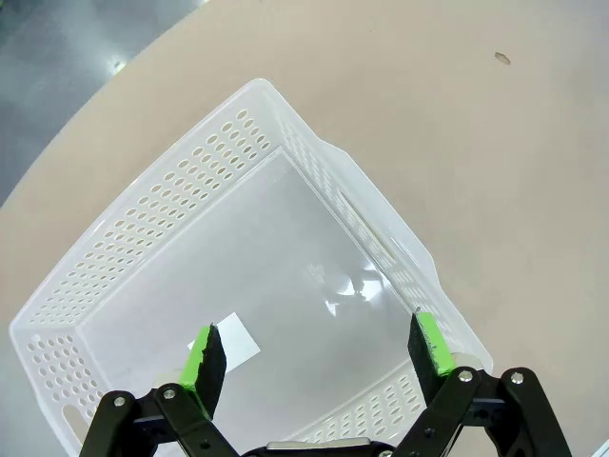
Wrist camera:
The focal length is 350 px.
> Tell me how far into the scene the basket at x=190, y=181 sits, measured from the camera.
The basket at x=190, y=181 sits about 22.2 centimetres away.
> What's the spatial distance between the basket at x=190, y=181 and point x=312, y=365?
My estimate is 15.5 centimetres.
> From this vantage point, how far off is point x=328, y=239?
Estimated at 24.5 centimetres.
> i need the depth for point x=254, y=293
About 24.9 centimetres from the camera.
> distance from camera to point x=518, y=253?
It's about 22.3 centimetres away.
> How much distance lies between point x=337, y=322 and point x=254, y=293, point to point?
I'd say 6.4 centimetres.
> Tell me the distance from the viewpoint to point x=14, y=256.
29.5 centimetres from the camera.
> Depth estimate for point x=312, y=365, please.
23.8 centimetres or so.
